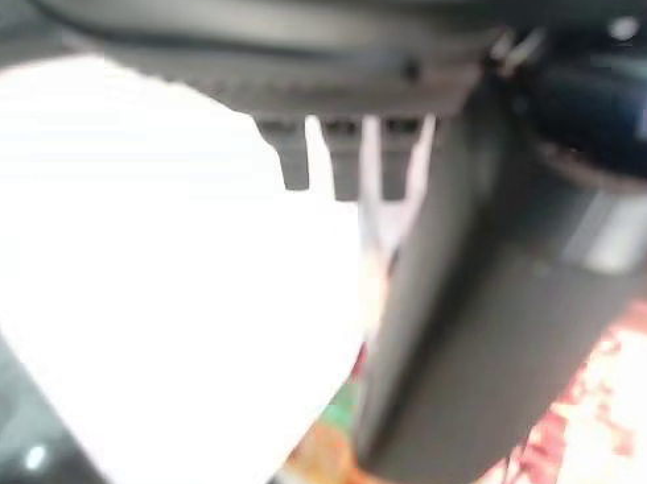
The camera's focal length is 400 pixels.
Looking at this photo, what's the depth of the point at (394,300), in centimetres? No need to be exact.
8 centimetres.
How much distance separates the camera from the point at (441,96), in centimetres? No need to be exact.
7 centimetres.
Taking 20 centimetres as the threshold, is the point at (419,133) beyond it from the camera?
Nope.
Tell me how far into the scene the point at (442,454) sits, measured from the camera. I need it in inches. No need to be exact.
3 inches.
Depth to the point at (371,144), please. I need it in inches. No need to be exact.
6 inches.
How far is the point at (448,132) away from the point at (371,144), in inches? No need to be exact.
4 inches.
